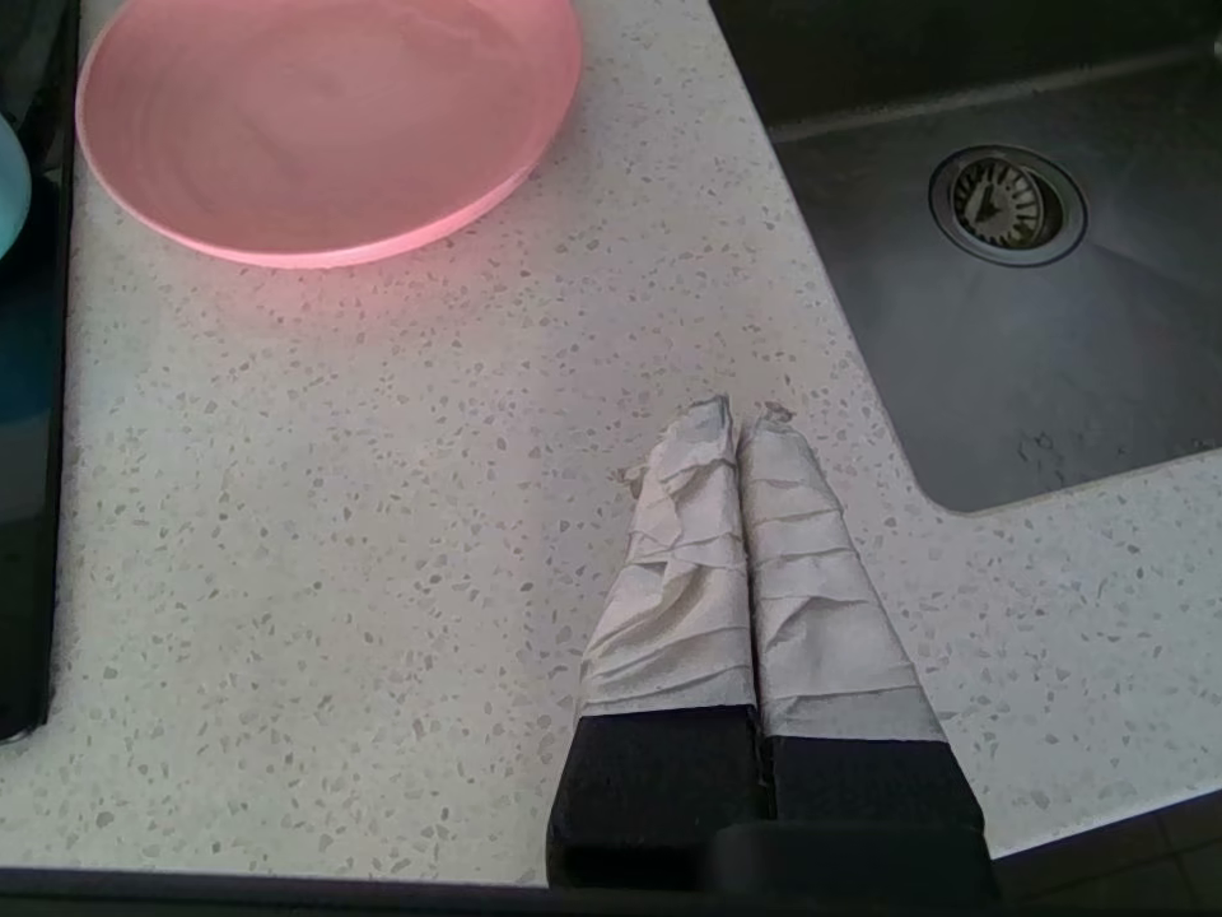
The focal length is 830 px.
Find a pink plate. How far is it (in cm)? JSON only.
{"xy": [313, 129], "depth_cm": 35.9}
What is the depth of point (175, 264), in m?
0.329
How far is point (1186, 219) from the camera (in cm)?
60.8
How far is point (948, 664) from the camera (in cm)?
25.9
